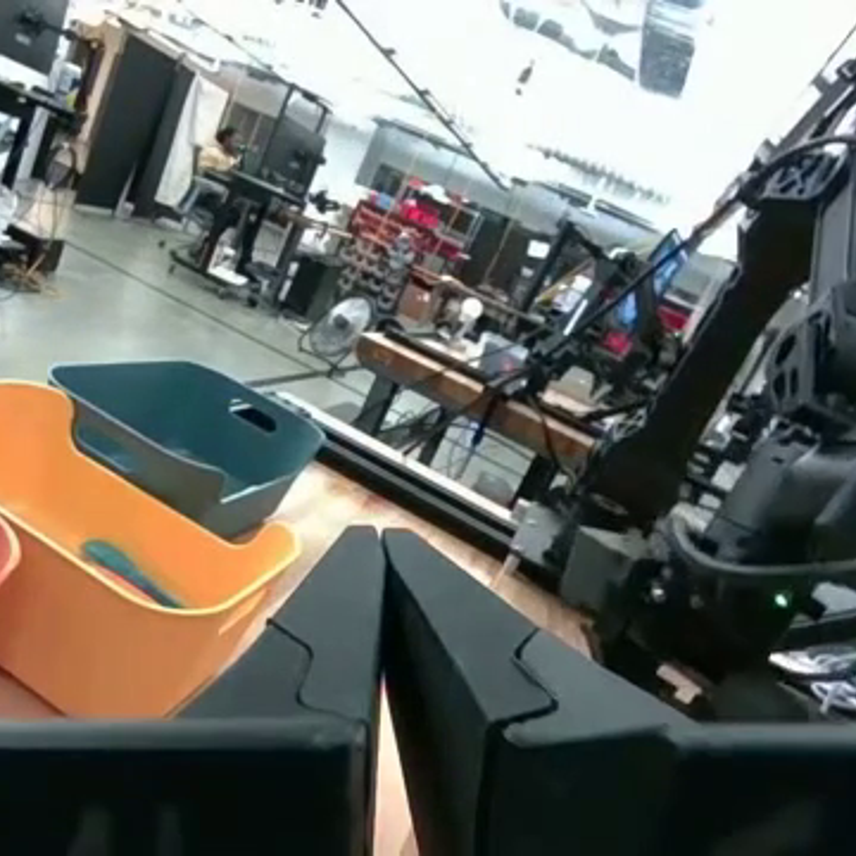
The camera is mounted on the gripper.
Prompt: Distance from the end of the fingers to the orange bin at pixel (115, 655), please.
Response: Around 23.3 cm to the orange bin at pixel (115, 655).

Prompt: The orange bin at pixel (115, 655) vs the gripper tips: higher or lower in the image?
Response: The orange bin at pixel (115, 655) is lower in the image.

